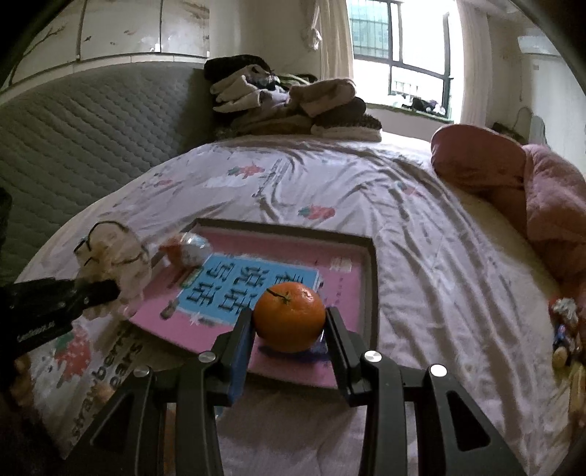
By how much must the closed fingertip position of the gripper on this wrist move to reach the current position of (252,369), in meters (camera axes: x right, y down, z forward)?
(-0.037, 0.071, 0.063)

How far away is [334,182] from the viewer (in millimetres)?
528

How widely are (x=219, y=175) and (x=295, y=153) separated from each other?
0.266 m

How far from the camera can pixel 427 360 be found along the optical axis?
0.186 meters

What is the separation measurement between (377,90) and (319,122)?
7.833 feet

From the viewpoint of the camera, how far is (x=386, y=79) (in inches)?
87.82

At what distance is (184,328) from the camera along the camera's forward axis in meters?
0.227

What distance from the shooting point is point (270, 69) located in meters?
1.064

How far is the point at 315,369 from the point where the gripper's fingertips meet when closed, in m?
0.094

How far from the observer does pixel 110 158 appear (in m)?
0.594

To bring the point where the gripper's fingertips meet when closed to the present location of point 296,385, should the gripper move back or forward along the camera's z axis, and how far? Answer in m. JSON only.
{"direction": "forward", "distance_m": 0.031}

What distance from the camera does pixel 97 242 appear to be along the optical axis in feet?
0.459

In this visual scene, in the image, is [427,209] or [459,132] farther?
[459,132]

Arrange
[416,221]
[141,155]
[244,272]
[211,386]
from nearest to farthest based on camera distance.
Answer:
[211,386] → [244,272] → [416,221] → [141,155]

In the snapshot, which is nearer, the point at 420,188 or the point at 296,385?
the point at 296,385

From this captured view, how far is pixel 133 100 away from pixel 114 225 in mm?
962

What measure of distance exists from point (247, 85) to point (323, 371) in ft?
4.459

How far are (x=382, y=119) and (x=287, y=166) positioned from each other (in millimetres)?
2342

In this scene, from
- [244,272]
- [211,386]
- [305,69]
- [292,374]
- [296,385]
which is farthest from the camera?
[305,69]

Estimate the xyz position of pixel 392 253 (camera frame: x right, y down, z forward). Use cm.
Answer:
(15.9, -0.5, 33.0)

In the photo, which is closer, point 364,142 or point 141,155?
point 141,155

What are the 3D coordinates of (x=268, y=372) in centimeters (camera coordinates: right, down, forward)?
(-2.1, 10.8, 18.9)

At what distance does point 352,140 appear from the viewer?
3.236 ft

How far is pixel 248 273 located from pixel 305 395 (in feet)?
0.573

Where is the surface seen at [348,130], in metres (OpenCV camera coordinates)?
(0.295, -0.647, 1.004)

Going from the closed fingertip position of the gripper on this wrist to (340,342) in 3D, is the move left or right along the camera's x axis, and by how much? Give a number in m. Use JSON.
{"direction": "right", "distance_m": 0.019}

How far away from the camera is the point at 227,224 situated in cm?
36.8
